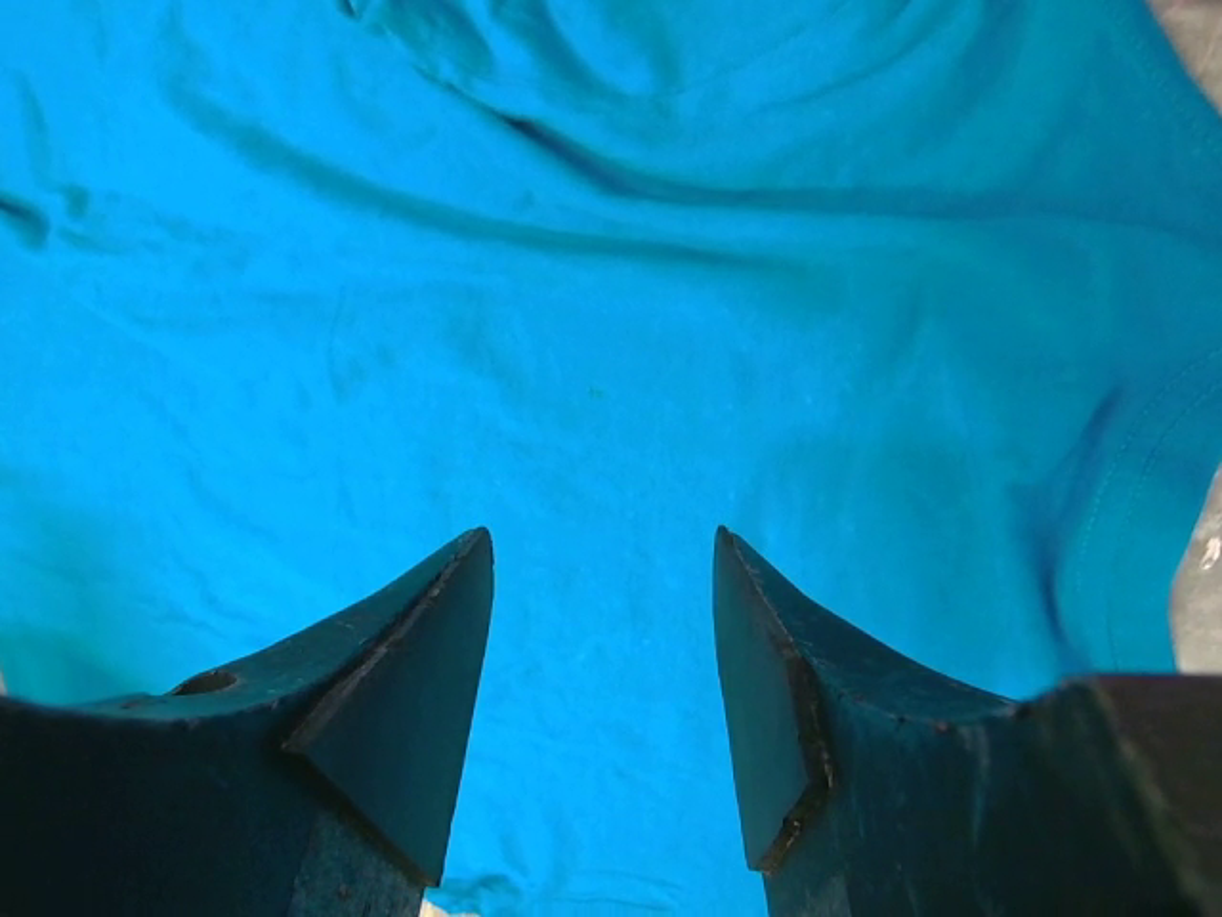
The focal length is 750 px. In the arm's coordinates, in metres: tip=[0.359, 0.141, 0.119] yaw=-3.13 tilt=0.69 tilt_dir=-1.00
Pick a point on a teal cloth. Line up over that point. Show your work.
Teal cloth: at (600, 281)
Spot straight below the gripper: (745, 422)
Gap right in the picture ≈ -0.049 m
Gap up in the picture ≈ 0.044 m
Picture right, in the arm's axes = (cos(yaw), sin(yaw)) = (cos(-3.13), sin(-3.13)) = (-1.000, -0.012)
Picture up, in the arm's axes = (-sin(yaw), cos(yaw)) = (0.012, -1.000)
Move = gap right × picture right + gap up × picture up = -0.049 × (-1.000, -0.012) + 0.044 × (0.012, -1.000) = (0.050, -0.043) m
Goal = tip + move = (0.359, 0.141) + (0.050, -0.043) = (0.409, 0.098) m
Length of the move = √(0.050² + (-0.043)²) = 0.066 m
Lined up before moving (within 0.02 m)? 0.066 ≥ 0.02, so no
